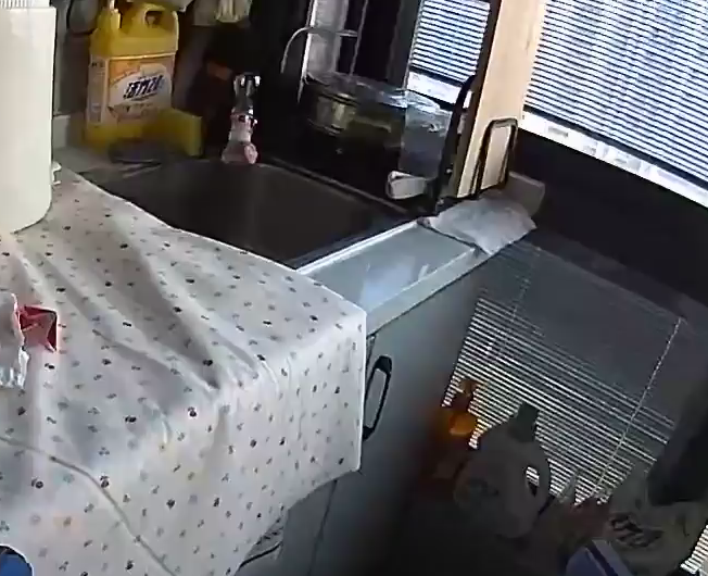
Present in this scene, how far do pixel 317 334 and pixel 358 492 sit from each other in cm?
42.8

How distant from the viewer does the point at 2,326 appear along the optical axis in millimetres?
462

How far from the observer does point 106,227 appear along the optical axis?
66.9cm

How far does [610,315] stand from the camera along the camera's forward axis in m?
1.06

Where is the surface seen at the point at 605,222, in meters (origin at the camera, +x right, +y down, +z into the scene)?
(0.407, -0.113, 1.028)

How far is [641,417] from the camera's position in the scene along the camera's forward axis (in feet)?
3.54

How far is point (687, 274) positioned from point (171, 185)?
0.81 m

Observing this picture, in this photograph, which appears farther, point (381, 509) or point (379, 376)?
point (381, 509)

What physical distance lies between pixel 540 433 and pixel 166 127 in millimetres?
841

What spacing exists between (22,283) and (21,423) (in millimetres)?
204

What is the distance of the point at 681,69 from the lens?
920 mm

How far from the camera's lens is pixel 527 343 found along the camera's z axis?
1162 mm

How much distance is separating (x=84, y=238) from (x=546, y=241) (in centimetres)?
74.5

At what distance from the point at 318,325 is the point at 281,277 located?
0.08 m

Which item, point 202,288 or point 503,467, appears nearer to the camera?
point 202,288

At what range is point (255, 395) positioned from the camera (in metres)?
0.52

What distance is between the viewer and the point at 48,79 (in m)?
0.62

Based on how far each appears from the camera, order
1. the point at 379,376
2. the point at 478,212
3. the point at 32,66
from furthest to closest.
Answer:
the point at 478,212 > the point at 379,376 > the point at 32,66

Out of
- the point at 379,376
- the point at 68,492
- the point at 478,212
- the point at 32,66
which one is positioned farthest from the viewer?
the point at 478,212

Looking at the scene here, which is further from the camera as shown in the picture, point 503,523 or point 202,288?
point 503,523

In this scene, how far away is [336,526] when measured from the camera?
0.92 meters

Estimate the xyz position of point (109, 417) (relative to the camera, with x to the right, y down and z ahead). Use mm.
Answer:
(-171, 89, 438)

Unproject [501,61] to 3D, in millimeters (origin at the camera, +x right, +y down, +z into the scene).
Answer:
(198, -303, 842)
